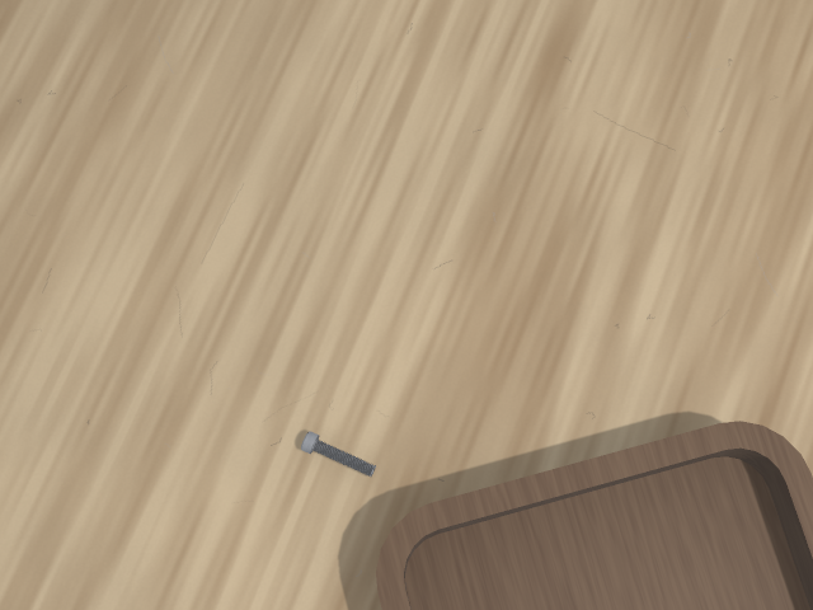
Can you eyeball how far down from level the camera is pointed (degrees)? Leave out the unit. 75
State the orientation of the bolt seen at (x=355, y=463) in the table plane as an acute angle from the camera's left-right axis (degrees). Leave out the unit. 25
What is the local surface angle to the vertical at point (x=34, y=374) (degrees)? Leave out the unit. 90
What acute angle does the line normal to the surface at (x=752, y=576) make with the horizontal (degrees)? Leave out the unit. 90
